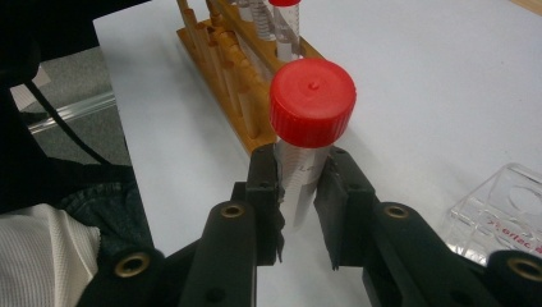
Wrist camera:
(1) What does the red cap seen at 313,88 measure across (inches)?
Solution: 0.6 in.
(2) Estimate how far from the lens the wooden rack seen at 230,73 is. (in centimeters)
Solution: 21.6 cm.
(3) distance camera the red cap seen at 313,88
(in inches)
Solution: 2.1 in.
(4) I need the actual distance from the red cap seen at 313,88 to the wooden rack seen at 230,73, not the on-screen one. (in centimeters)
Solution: 17.5 cm.
